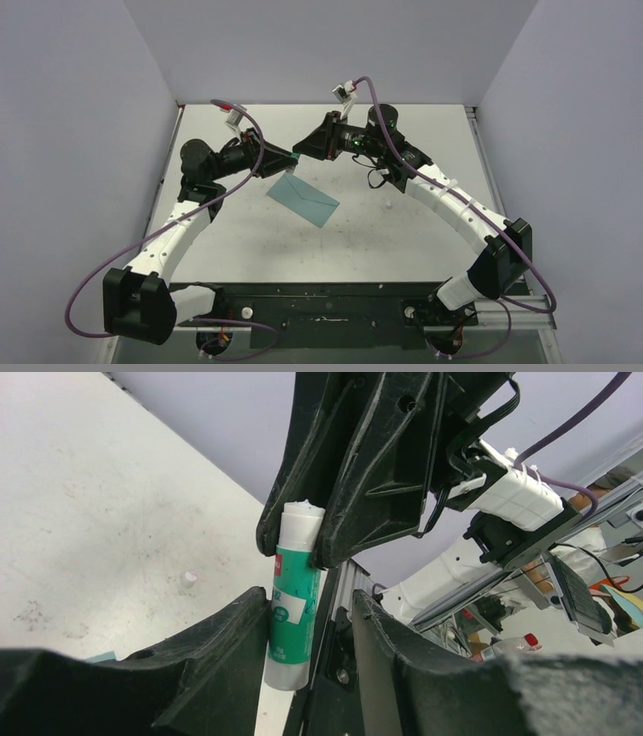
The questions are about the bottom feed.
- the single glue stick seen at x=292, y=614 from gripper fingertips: 2.1cm
